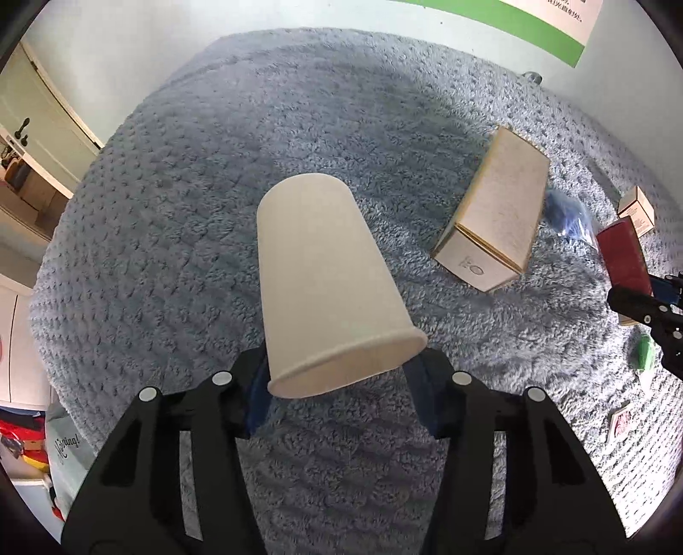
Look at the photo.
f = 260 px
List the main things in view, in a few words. Paper cup, black grippers, small boxes, blue-grey fabric, clear blue plastic item, door
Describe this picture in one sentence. A black two-fingered gripper is around a plain pale paper cup above a textured blue-grey fabric surface, with small boxes and other items off to the right and another black gripper at the right edge.
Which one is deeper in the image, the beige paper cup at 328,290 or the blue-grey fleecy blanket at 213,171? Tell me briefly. The blue-grey fleecy blanket is further.
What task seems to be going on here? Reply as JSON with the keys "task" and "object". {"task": "picking up or placing an object with a gripper", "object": "paper cup"}
